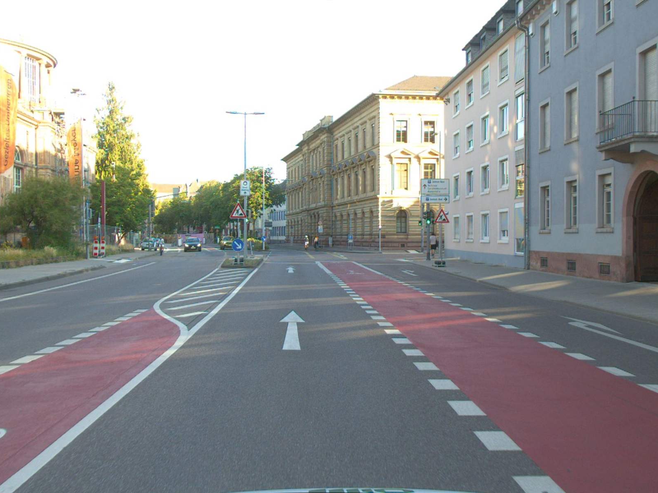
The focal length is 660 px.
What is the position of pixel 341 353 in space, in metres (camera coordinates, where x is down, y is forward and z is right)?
(1.34, 8.75, 0.17)

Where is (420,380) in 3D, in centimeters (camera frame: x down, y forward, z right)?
(135, 704, 97)

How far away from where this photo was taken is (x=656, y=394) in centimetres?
661

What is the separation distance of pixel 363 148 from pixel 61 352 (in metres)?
71.6

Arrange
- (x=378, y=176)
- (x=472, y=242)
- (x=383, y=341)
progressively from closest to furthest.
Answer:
(x=383, y=341) → (x=472, y=242) → (x=378, y=176)

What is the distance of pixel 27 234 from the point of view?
44.6 m

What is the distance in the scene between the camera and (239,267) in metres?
29.4

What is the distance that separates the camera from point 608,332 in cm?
1118

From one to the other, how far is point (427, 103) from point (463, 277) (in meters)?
49.7

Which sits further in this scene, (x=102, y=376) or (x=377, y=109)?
(x=377, y=109)

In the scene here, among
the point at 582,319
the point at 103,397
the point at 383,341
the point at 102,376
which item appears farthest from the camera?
the point at 582,319

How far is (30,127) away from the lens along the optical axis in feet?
164

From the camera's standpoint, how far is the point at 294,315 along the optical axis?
1260 cm

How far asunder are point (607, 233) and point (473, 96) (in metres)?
19.4

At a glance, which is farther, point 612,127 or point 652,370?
point 612,127

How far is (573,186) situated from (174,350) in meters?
21.8

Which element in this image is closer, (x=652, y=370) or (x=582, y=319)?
(x=652, y=370)

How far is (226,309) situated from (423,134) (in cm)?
6227

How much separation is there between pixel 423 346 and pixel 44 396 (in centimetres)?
502

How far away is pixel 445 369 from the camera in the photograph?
7.67m

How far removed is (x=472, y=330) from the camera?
35.8 ft

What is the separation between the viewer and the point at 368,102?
249ft

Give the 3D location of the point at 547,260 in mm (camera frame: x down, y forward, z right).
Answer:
(566, 29014, 9537)
